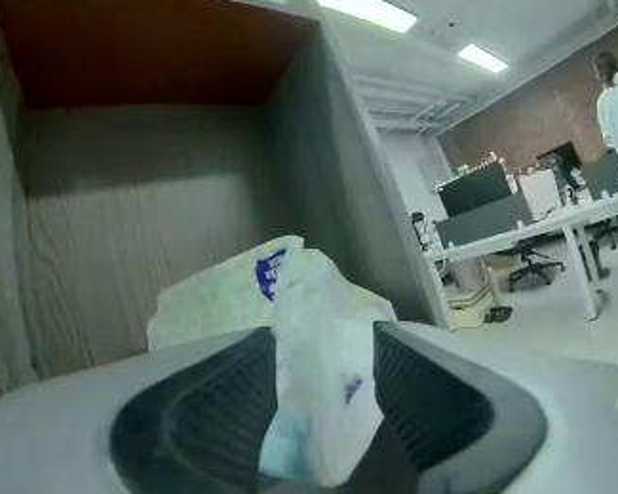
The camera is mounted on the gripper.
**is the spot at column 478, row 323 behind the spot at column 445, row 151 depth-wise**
no

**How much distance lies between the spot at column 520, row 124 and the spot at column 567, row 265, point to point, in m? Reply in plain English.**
The distance is about 2.26 m.

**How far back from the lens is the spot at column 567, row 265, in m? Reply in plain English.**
Somewhere near 2.52 m.

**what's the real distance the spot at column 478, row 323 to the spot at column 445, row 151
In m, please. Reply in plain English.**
Approximately 3.21 m.

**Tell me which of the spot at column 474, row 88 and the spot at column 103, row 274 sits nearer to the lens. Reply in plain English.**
The spot at column 103, row 274 is closer to the camera.

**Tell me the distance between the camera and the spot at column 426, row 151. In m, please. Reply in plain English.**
About 4.44 m.

